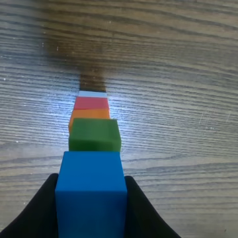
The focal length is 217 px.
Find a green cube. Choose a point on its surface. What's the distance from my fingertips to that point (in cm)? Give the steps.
Where the fingertips would meet: pixel (91, 187), depth ≈ 9.9 cm
Green cube: pixel (94, 135), depth ≈ 11.2 cm
Ahead = object depth - fingertip depth = 11.2 - 9.9 = 1.3 cm
Right of the fingertips ≈ 0.2 cm
Down from the fingertips ≈ -2.3 cm
Total distance = sqrt(ahead^2 + right^2 + down^2) = sqrt(1.3^2 + 0.2^2 + (-2.3)^2) = 2.6 cm
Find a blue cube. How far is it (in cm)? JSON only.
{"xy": [91, 192], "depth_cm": 7.5}
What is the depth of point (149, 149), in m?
0.227
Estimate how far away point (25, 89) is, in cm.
20.4
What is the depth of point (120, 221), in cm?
6.6
